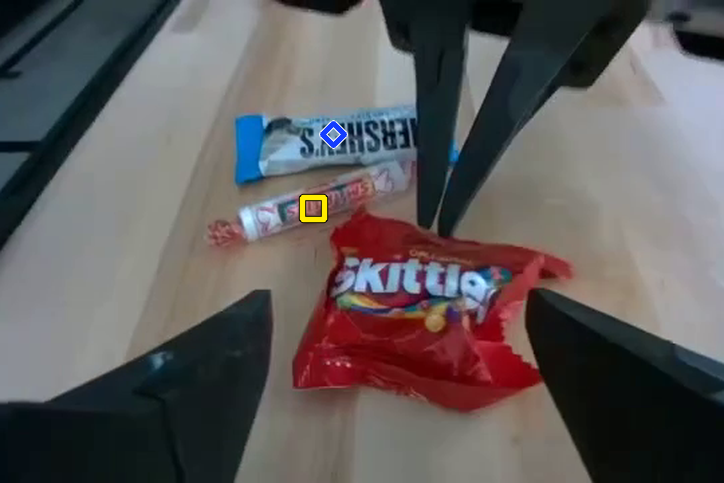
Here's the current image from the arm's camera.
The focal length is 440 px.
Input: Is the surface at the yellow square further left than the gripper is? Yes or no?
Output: yes
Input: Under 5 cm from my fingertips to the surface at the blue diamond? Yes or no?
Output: no
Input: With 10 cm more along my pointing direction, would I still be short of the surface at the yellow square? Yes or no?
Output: no
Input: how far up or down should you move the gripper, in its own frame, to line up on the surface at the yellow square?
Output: 1.0 cm up
